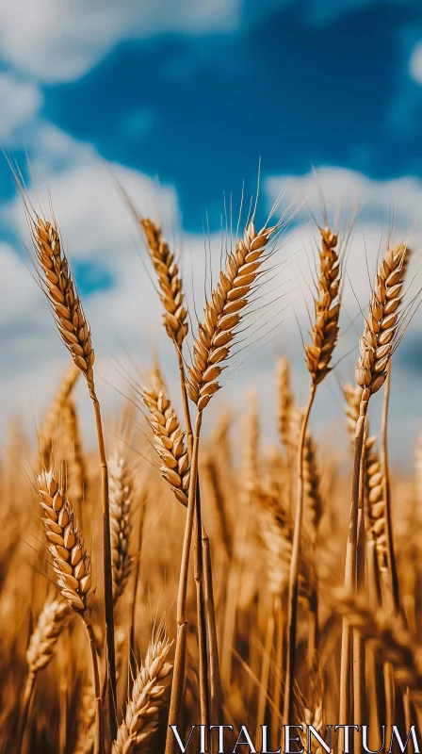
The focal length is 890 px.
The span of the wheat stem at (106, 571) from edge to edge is 0.5 cm.
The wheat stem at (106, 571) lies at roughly 50.3 cm from the camera.
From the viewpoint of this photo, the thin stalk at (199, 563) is 49.1 cm away.
